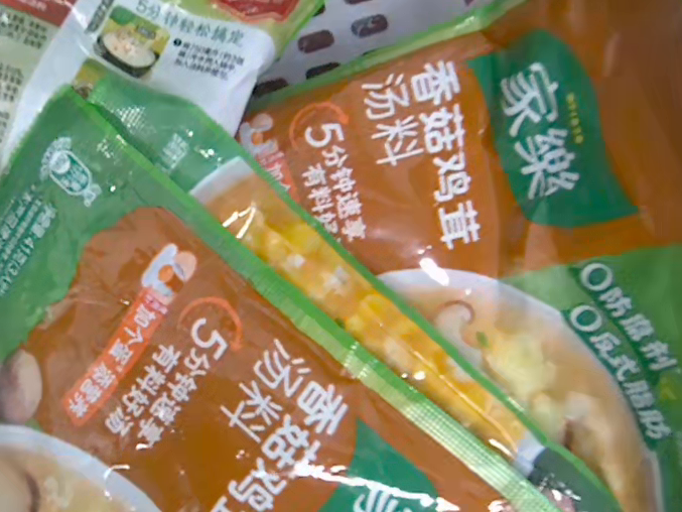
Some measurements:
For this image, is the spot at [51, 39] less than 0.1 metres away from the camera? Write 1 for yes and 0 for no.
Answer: 0
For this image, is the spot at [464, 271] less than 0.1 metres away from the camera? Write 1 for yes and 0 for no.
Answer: 0
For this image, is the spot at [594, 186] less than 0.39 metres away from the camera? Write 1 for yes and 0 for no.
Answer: 1
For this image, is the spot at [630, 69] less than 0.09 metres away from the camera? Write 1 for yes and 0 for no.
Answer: 0
